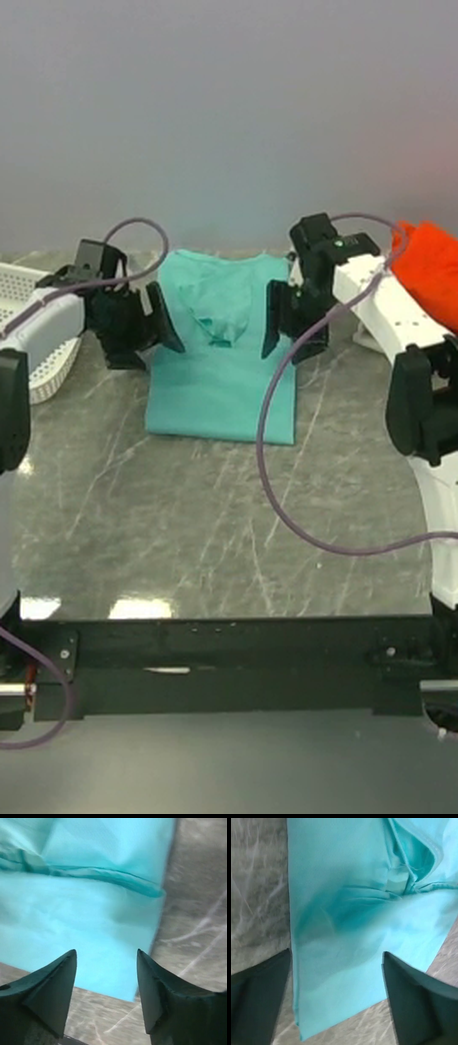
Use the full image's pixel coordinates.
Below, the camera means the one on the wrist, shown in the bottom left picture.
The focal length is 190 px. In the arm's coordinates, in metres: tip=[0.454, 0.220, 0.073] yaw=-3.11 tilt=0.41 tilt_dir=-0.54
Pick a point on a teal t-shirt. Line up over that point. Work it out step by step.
Teal t-shirt: pixel (76, 912)
Where the gripper would land: (121, 927)
Error right in the image ~ -0.046 m
Error up in the image ~ 0.008 m
Image right, in the arm's axes = (cos(yaw), sin(yaw)) = (cos(-3.11), sin(-3.11)) = (-1.000, -0.032)
Image up, in the arm's axes = (-sin(yaw), cos(yaw)) = (0.032, -1.000)
Move = error right * image right + error up * image up = -0.046 * (-1.000, -0.032) + 0.008 * (0.032, -1.000) = (0.046, -0.007) m
Target = tip + move = (0.454, 0.220) + (0.046, -0.007) = (0.500, 0.213) m
Length of the move = sqrt(0.046**2 + (-0.007)**2) = 0.047 m
Already lined up (within 0.02 m)? 0.047 >= 0.02, so no
